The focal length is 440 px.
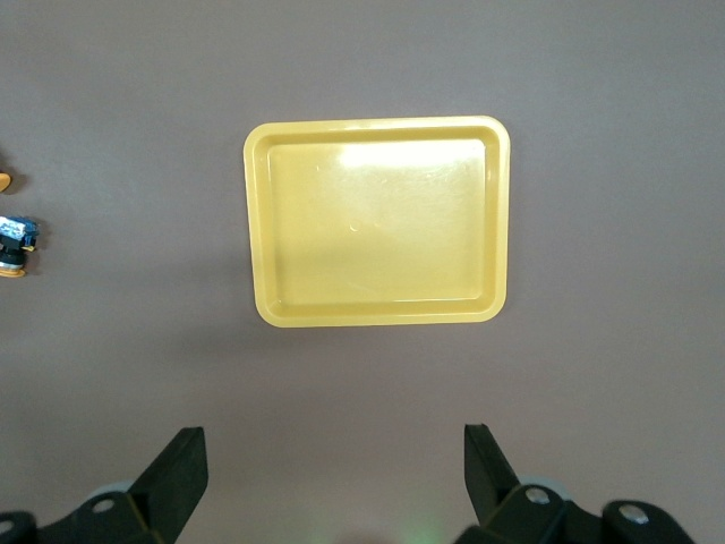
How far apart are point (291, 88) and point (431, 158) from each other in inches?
7.80

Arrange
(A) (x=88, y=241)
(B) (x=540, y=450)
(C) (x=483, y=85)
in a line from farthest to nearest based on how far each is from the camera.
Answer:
(B) (x=540, y=450) → (A) (x=88, y=241) → (C) (x=483, y=85)

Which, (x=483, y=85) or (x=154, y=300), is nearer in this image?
(x=483, y=85)

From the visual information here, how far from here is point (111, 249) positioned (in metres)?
0.599

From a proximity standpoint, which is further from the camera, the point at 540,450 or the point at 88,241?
the point at 540,450

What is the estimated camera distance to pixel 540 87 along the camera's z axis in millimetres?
548

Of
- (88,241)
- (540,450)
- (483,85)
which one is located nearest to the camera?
(483,85)

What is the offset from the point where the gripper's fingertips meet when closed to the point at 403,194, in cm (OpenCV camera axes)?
(6.2, -16.4, 41.5)

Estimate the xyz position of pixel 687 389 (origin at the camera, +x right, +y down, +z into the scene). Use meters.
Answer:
(0.462, 0.166, 0.623)

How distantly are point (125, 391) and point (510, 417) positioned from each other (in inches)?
22.23

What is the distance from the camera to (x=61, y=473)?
0.665m

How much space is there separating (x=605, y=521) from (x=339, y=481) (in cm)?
62.6

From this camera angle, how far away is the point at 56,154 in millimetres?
575

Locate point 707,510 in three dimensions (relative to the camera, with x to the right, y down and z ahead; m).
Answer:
(0.517, 0.358, 0.659)

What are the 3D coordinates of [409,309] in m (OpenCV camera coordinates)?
(0.060, 0.049, 0.592)

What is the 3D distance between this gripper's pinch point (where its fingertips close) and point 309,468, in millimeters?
551

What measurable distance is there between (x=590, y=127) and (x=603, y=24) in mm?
121

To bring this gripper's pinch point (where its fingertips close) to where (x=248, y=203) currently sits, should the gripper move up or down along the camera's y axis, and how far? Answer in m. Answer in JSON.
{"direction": "up", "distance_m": 0.150}

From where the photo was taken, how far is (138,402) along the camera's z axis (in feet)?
2.104

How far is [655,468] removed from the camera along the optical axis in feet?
2.125

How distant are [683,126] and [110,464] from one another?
3.062 feet

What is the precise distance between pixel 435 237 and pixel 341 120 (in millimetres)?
193

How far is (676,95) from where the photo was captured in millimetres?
547

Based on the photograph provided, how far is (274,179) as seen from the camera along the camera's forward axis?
0.578 m

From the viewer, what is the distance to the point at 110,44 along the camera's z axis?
54.7cm

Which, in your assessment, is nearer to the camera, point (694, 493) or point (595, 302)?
point (595, 302)

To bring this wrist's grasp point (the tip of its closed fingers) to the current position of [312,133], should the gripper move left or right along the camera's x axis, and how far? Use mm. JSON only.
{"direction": "left", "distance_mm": 55}
